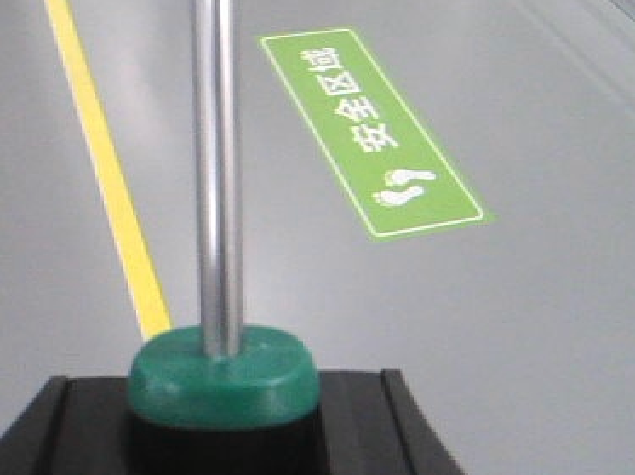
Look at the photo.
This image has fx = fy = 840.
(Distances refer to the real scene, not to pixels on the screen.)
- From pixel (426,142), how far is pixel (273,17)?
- 0.56 meters.
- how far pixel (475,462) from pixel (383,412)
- 1.32 meters.
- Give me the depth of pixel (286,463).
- 0.10 meters.
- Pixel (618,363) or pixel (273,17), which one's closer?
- Pixel (618,363).
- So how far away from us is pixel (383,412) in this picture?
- 0.10 meters.
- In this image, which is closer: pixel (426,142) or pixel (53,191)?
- Pixel (53,191).
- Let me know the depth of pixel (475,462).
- 1.36 meters.
